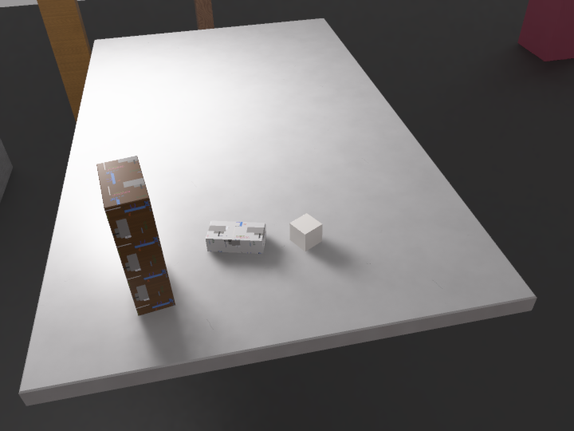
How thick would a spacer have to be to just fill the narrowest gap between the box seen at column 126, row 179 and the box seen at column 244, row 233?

Around 2.6 inches

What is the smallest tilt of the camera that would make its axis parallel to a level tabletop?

Around 40 degrees

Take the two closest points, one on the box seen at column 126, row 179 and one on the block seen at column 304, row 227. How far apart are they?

Around 7.4 inches

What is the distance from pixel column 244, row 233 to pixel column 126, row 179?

Around 8.4 inches

